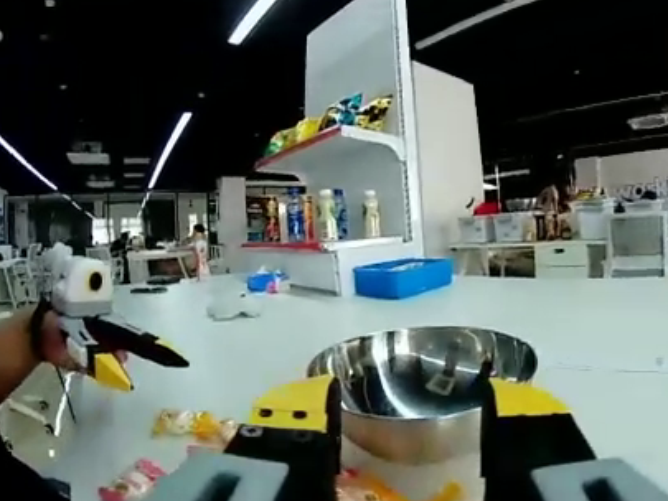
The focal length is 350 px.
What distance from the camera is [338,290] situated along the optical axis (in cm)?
108.2

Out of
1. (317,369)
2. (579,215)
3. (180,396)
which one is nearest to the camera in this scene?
(317,369)

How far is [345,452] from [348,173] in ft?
4.06

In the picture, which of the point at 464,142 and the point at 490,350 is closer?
the point at 490,350

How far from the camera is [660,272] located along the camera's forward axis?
4.605 feet

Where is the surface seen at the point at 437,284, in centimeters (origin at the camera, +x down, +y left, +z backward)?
(10.9, -32.1, -105.2)

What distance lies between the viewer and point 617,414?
231 millimetres

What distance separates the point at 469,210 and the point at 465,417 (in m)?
3.19

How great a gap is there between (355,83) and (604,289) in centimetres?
128.7

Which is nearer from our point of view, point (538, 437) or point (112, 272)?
point (538, 437)

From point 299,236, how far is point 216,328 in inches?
24.32

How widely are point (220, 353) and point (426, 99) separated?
302.1 centimetres

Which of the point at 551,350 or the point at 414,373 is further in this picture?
the point at 551,350

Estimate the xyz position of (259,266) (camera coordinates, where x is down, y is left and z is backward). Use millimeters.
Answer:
(71, 324, -1493)

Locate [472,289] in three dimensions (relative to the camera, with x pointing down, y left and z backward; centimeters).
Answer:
(12.2, -40.9, -98.1)

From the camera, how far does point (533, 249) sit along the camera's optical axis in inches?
89.72

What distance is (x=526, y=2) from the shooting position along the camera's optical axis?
1.95 metres

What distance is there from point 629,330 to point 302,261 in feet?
3.29

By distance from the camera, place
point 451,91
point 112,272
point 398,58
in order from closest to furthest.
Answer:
point 398,58 < point 451,91 < point 112,272

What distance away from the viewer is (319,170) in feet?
5.08

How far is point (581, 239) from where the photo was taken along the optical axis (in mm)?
1864

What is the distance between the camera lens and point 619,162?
5.53m

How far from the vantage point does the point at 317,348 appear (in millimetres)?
615
